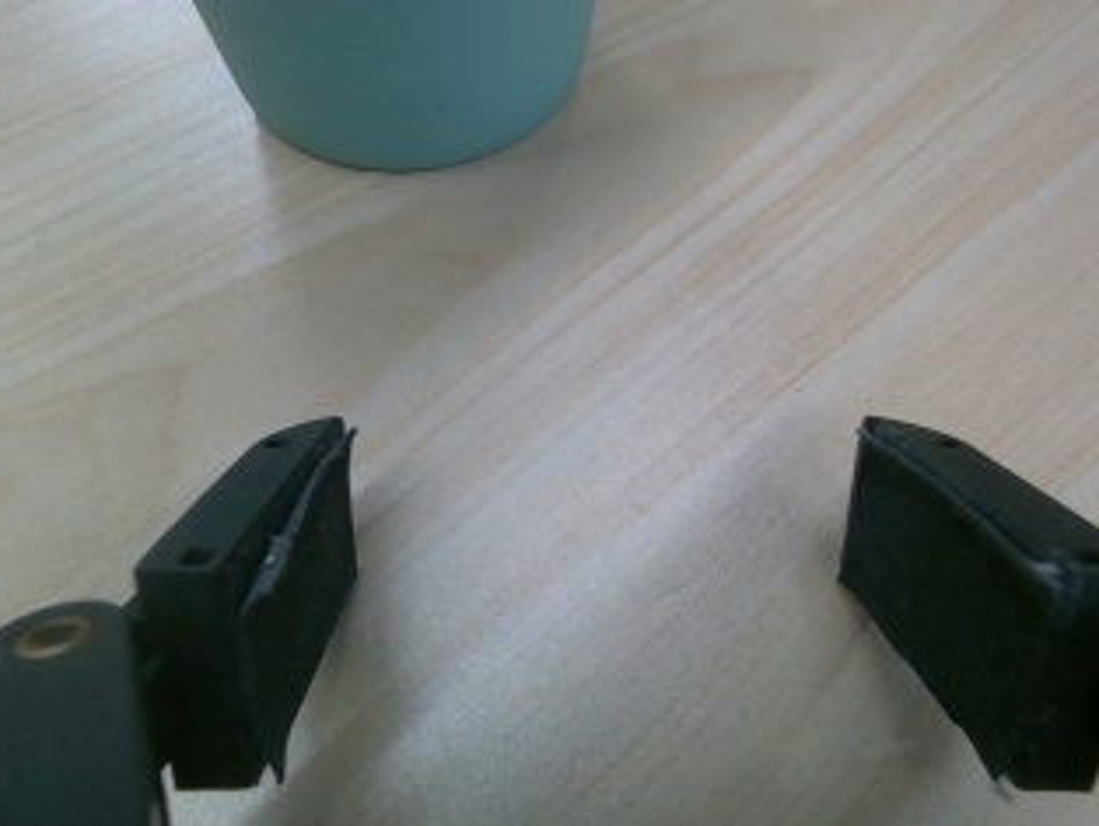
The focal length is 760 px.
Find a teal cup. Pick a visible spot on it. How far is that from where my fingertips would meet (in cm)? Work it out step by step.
Where the fingertips would meet: pixel (594, 463), depth ~ 11.2 cm
Teal cup: pixel (397, 85), depth ~ 12.3 cm
Forward = object depth - fingertip depth = 12.3 - 11.2 = 1.1 cm
Right of the fingertips ~ -3.1 cm
Down from the fingertips ~ -6.1 cm
Straight-line distance = sqrt(forward**2 + right**2 + down**2) = sqrt(1.1**2 + (-3.1)**2 + (-6.1)**2) = 6.9 cm
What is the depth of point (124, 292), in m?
0.128
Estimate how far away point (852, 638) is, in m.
0.101
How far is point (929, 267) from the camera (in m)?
0.130
